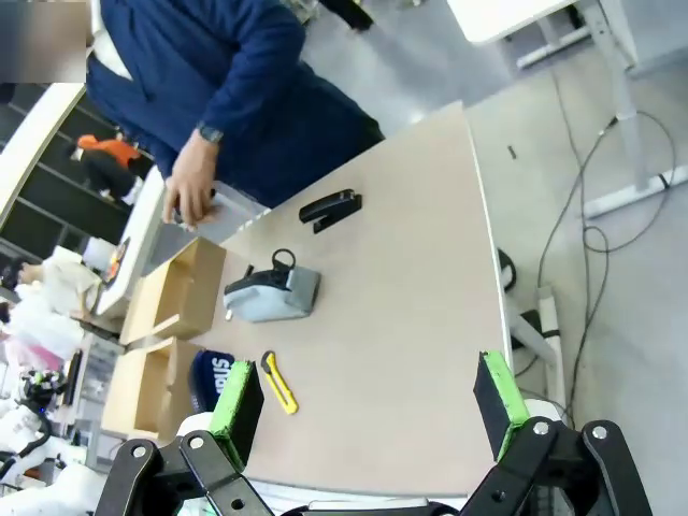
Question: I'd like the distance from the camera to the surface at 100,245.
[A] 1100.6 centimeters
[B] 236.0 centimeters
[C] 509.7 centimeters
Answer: [C]

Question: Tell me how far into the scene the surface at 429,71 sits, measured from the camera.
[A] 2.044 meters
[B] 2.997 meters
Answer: [A]

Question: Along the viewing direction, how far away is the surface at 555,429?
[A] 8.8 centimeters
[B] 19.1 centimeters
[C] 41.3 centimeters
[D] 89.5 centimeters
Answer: [A]

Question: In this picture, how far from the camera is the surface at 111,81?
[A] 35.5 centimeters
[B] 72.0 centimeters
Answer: [B]

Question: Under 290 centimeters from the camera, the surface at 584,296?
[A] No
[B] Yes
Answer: [B]

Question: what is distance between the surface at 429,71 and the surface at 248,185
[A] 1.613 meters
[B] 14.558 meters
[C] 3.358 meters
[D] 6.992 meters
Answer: [A]

